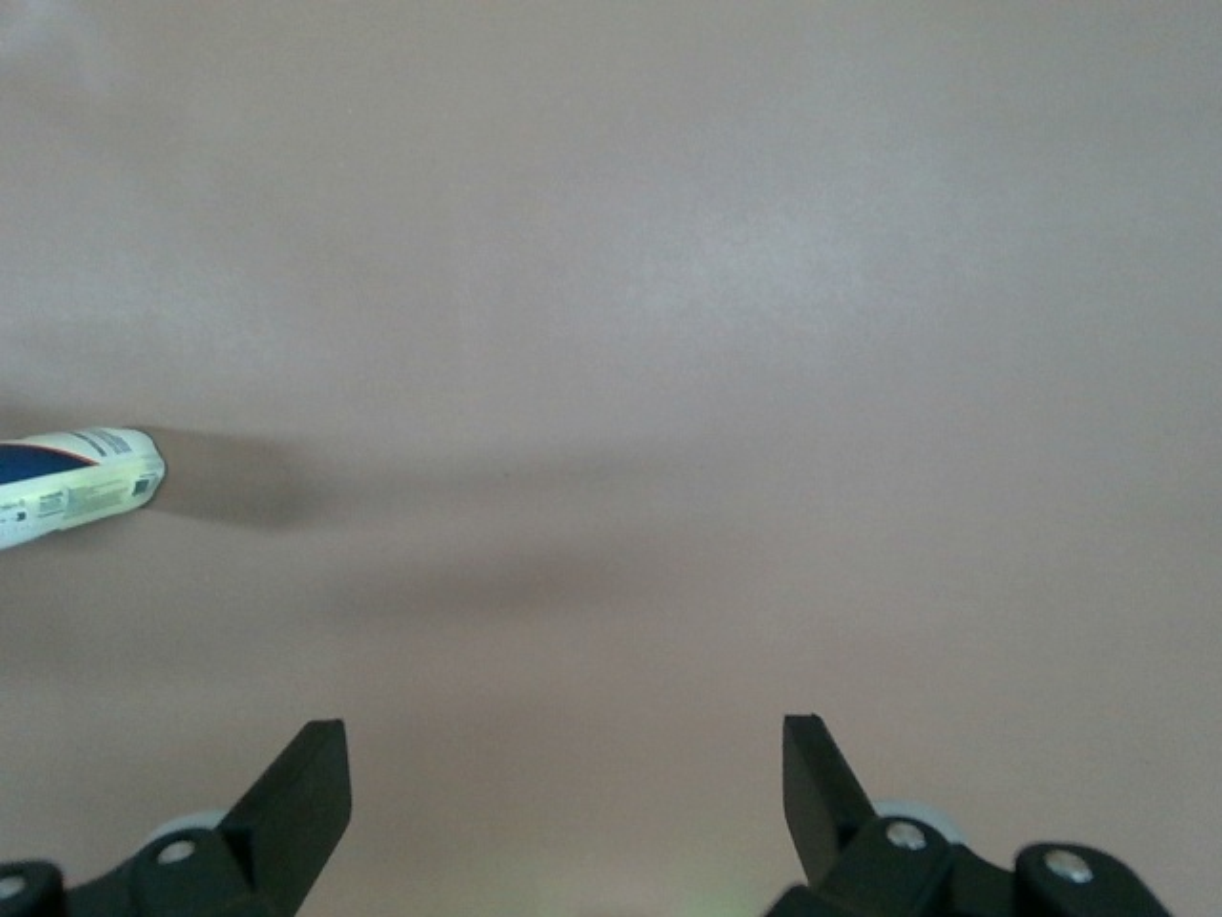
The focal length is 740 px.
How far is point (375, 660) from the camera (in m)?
0.666
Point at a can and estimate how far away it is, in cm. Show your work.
Location: (79, 482)
Edges: (69, 433), (85, 521)
Apparent size = √((85 − 69)² + (521 − 433)²) = 89 px
Real size ≈ 7.0 cm
Depth = focal length × real size / apparent size = 740 × 7.0 / 89 = 58.2 cm
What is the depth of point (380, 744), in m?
0.678
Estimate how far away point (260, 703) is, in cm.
67.7
